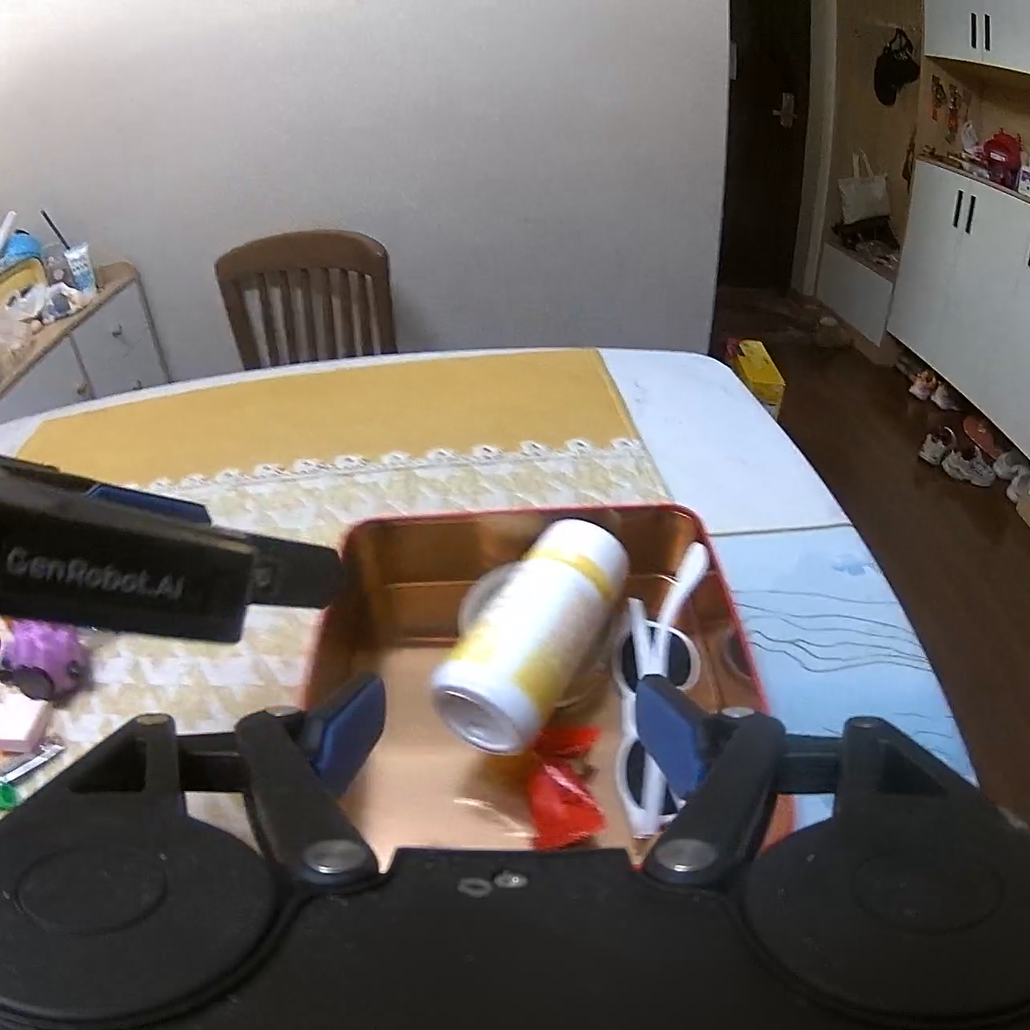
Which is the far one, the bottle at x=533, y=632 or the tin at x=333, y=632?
tin

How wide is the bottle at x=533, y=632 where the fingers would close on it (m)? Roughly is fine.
0.04

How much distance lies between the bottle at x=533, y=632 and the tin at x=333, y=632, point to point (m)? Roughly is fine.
0.10

